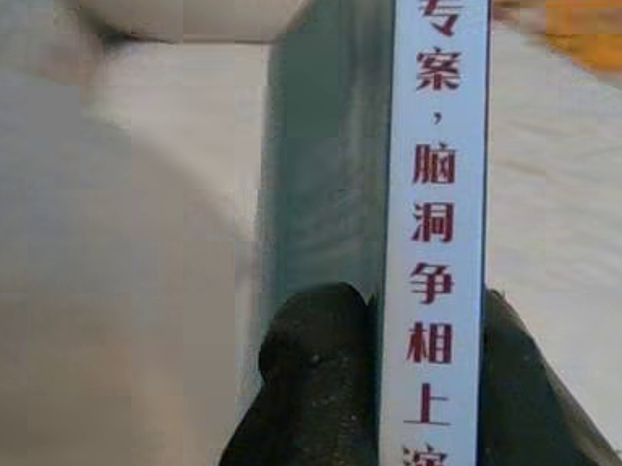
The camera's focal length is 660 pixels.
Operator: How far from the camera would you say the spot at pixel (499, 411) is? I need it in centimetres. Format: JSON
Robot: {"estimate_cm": 6.2}
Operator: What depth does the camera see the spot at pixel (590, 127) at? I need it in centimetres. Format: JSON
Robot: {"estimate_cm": 77.5}
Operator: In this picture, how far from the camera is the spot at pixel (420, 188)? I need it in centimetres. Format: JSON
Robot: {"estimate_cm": 6.8}
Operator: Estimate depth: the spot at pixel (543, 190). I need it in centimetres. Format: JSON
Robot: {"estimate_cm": 64.1}
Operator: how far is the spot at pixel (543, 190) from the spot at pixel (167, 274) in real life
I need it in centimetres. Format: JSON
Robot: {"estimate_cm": 45.6}
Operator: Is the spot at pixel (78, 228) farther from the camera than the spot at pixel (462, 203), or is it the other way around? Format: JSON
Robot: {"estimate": "spot at pixel (78, 228)"}
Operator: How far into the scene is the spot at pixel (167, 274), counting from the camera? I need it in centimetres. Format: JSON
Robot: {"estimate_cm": 29.5}
